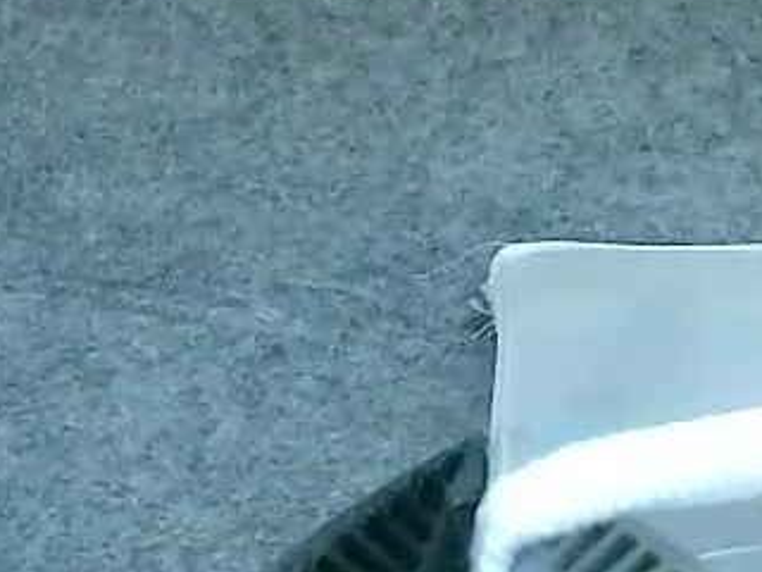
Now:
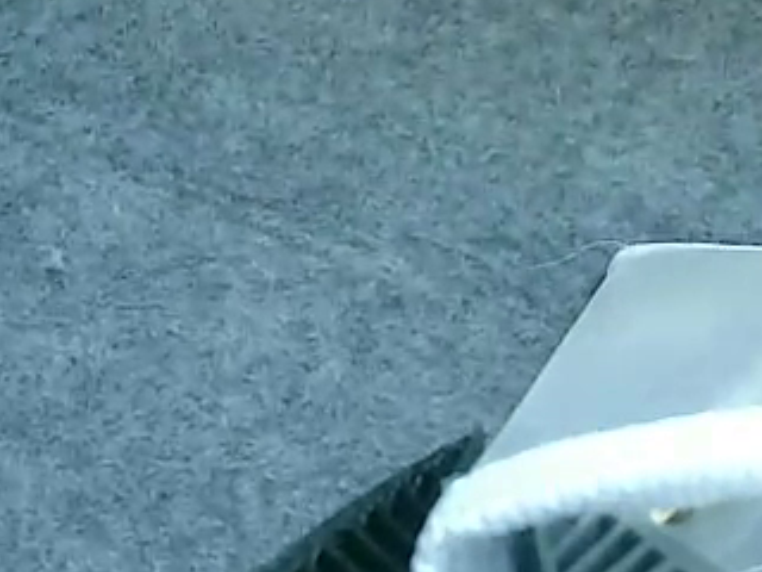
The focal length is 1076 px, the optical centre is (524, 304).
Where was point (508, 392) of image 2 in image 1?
[401, 413]
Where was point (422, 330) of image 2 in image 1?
[307, 371]
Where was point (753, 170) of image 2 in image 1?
[595, 148]
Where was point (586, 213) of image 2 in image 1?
[444, 224]
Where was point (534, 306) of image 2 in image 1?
[410, 325]
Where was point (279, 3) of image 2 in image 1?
[112, 91]
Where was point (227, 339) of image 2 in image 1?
[122, 421]
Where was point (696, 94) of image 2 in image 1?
[526, 87]
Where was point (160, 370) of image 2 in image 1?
[65, 465]
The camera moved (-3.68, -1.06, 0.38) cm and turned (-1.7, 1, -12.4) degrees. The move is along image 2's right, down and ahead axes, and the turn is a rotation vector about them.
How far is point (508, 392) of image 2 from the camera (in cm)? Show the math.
In image 1: (401, 413)
Lens distortion: small
Corrected for the turn = (401, 413) rotated by (1.7, -1, 12.4) degrees = (365, 350)
Parallax in x = 365 - 508 = -143 px
Pixels from centre = 365 - 524 = -159 px
Depth = (focal length * move right - pixels from centre * move ahead) / parallax = (1076 * (-3.68) - (-159) * 0.38) / (-143) = (-3959.68 - (-60.42)) / (-143) = -3899.26 / (-143) = 27.3 cm
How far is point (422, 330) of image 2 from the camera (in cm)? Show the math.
In image 1: (307, 371)
Lens distortion: small
Corrected for the turn = (307, 371) rotated by (1.7, -1, 12.4) degrees = (282, 289)
Parallax in x = 282 - 422 = -140 px
Pixels from centre = 282 - 524 = -242 px
Depth = (focal length * move right - pixels from centre * move ahead) / parallax = (1076 * (-3.68) - (-242) * 0.38) / (-140) = (-3959.68 - (-91.96)) / (-140) = -3867.72 / (-140) = 27.6 cm
